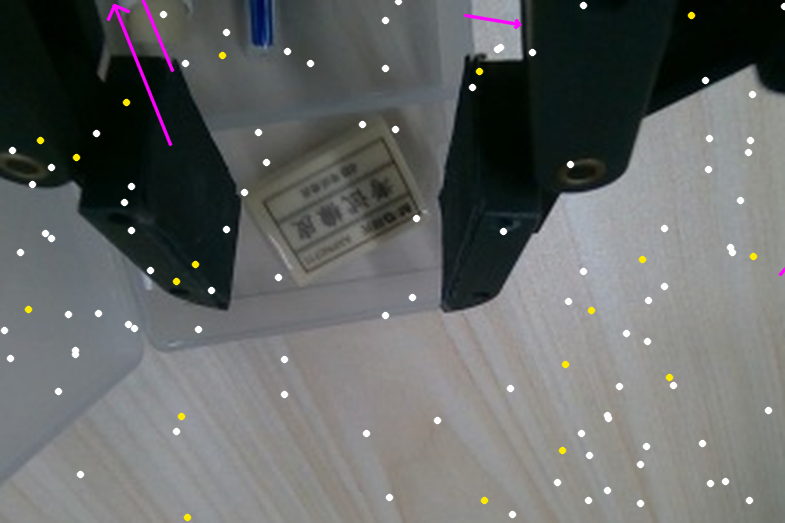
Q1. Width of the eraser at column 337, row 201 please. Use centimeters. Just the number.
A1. 2.0

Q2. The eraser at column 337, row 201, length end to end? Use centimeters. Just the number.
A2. 3.1

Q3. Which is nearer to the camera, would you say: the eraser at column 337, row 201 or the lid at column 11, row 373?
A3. lid

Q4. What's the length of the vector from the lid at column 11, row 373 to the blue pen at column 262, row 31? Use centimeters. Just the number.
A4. 7.3

